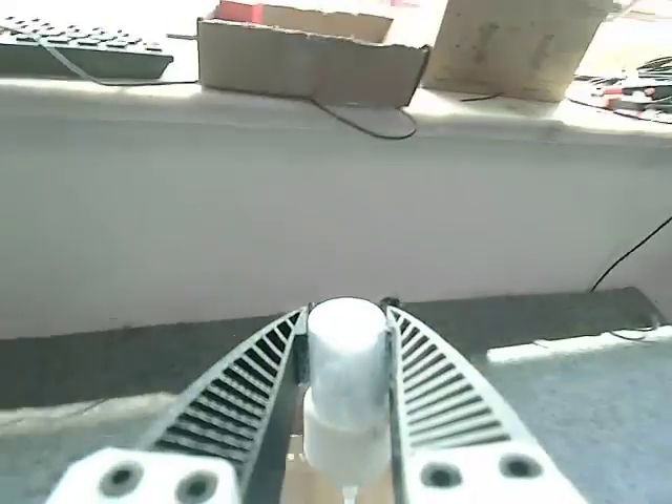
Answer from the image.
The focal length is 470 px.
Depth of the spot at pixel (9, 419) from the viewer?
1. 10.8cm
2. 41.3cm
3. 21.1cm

2

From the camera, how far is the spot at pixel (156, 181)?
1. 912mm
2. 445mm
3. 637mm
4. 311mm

2

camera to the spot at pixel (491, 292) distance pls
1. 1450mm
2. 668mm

2

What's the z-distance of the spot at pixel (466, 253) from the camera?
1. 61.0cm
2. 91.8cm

1

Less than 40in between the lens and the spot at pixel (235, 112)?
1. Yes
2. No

1

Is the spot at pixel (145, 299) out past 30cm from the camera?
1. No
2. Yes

2

